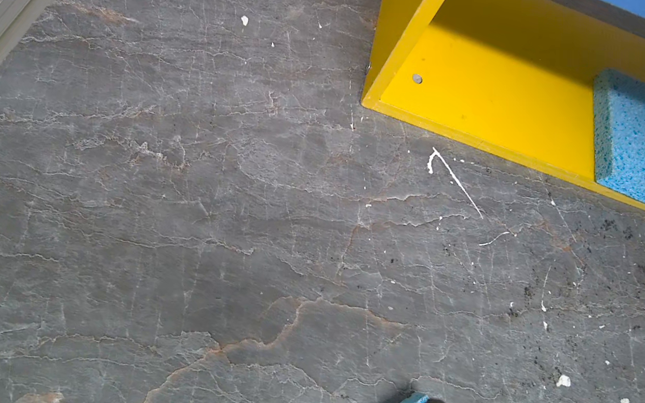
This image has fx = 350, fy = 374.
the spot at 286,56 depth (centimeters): 32
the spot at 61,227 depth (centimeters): 21
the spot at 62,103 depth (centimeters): 24
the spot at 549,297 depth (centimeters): 31
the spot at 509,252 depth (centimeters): 31
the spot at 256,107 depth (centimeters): 29
